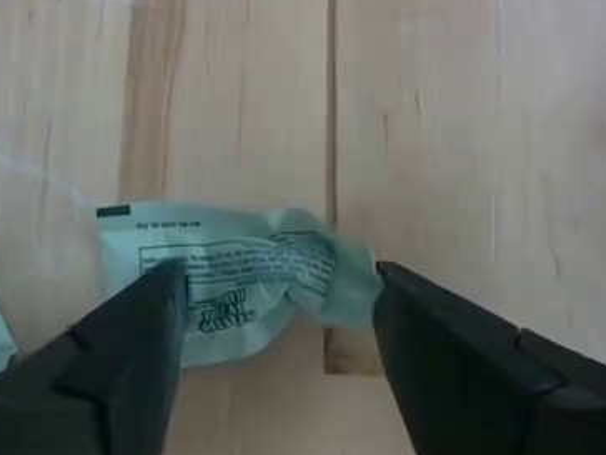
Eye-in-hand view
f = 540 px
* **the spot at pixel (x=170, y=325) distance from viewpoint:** 87 mm
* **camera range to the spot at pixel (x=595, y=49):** 129 mm
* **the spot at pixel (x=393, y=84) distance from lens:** 119 mm
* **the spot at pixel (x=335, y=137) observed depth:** 116 mm
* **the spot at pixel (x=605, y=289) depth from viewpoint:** 125 mm
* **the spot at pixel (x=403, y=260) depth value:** 117 mm
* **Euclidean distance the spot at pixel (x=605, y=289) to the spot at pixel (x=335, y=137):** 66 mm
